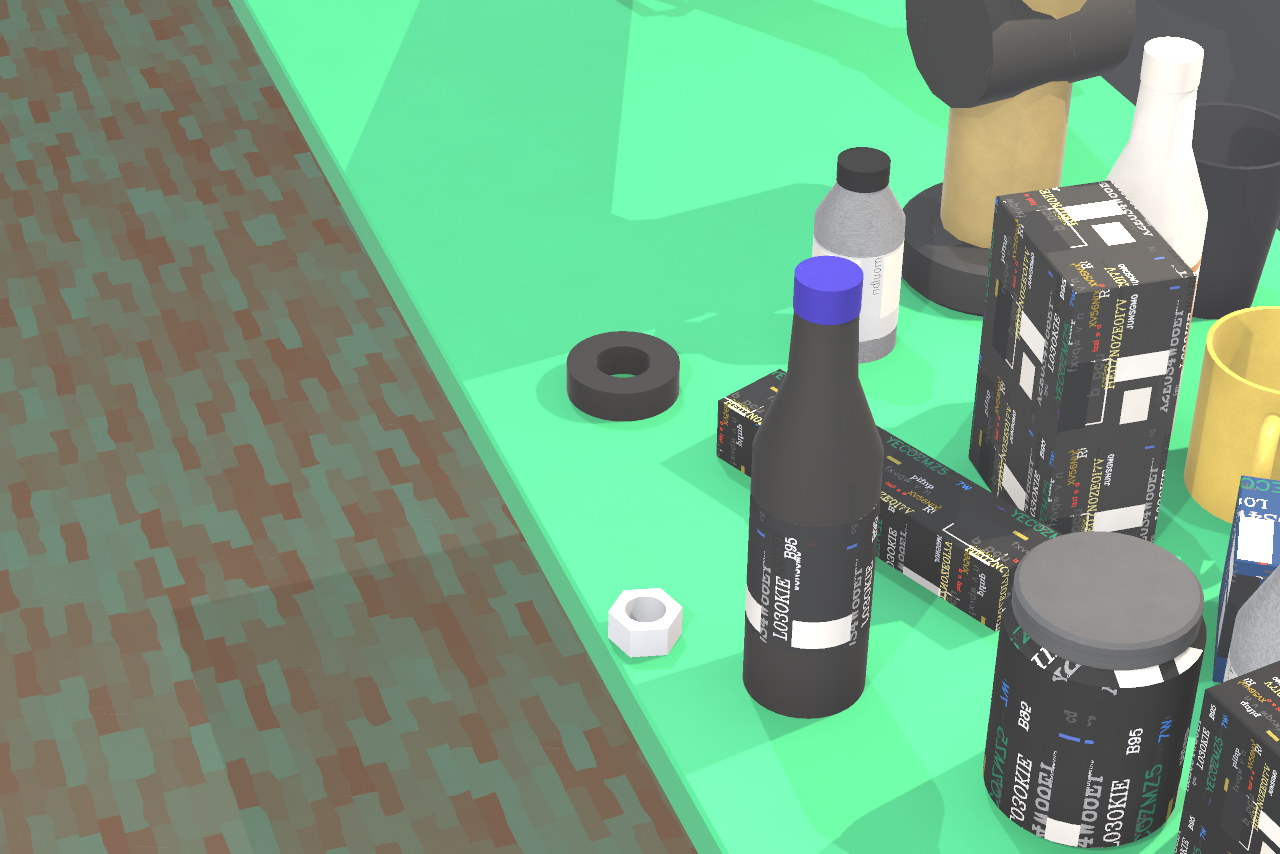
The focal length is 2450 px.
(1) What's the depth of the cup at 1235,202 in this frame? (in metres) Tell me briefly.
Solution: Depth: 1.41 meters.
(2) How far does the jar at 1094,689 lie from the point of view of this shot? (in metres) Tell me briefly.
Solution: Approximately 1.04 meters.
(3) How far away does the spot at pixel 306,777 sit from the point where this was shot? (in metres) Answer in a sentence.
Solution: It's 2.33 meters away.
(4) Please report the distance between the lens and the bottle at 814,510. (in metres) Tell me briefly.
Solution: Roughly 1.10 meters.
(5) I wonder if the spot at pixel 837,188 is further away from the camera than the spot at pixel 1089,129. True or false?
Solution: False.
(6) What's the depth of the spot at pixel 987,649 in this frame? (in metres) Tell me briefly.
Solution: Depth: 1.22 meters.
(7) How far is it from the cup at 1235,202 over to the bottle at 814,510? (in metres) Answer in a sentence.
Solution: That's roughly 0.44 meters.
